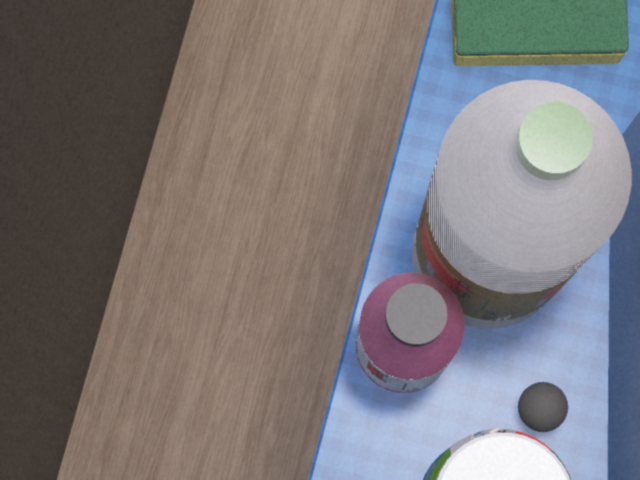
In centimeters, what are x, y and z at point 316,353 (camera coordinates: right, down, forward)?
(-0.4, 11.9, 190.5)

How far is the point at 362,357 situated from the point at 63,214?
61.0 cm

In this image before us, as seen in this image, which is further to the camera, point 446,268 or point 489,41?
point 489,41

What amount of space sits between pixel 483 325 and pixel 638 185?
0.13m

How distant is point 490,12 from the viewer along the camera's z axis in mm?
1042

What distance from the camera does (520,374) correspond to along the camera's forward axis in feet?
3.41

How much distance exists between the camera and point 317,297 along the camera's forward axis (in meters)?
1.91

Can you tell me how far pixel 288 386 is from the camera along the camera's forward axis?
74.79 inches

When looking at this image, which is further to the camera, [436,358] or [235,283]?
[235,283]

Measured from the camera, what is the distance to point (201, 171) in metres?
1.94

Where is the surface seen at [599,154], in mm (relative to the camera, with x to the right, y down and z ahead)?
(120, -37, 784)

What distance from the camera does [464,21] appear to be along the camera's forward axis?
1041 millimetres

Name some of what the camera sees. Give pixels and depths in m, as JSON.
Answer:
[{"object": "bottle", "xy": [521, 199], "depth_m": 0.777}]

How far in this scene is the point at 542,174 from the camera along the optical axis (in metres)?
0.75

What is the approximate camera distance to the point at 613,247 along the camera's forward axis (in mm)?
1036

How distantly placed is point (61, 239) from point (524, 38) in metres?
0.63

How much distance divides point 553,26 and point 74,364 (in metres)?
0.89

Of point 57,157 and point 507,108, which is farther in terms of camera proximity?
point 57,157
